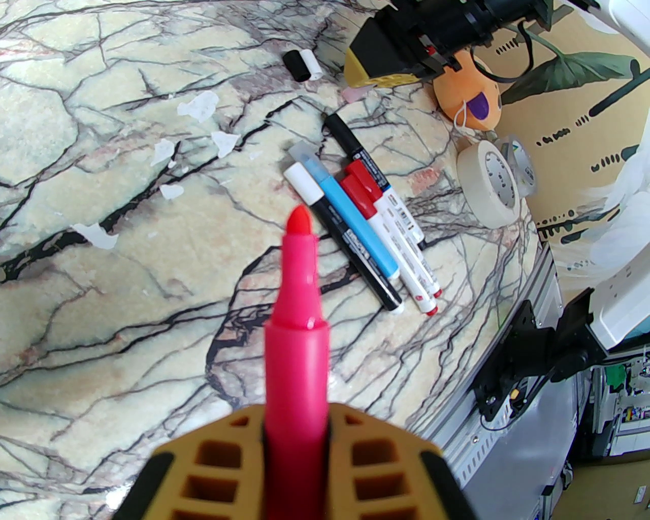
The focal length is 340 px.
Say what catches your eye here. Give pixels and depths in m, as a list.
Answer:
- masking-tape roll (489,184): 0.350 m
- uncapped pink pen (297,315): 0.072 m
- orange toy (469,99): 0.337 m

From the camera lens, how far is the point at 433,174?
35.1 cm

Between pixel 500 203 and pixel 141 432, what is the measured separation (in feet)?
1.397

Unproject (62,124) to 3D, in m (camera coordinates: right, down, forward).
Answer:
(-0.159, -0.085, 0.175)

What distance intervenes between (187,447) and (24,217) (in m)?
0.180

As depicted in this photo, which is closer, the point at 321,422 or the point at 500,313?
the point at 321,422

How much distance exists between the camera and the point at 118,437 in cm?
15.4

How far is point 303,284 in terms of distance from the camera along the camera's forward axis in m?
0.074

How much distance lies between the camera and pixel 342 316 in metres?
0.247

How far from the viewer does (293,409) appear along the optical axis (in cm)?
6.7

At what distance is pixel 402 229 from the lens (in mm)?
279

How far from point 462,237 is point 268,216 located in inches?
9.37

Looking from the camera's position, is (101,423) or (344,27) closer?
(101,423)

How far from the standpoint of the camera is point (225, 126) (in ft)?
0.777

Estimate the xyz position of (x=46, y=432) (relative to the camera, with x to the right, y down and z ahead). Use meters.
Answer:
(-0.146, 0.108, 0.131)

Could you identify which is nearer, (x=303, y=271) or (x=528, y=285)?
(x=303, y=271)

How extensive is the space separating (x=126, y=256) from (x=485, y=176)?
0.377 m

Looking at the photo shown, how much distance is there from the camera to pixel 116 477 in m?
0.144
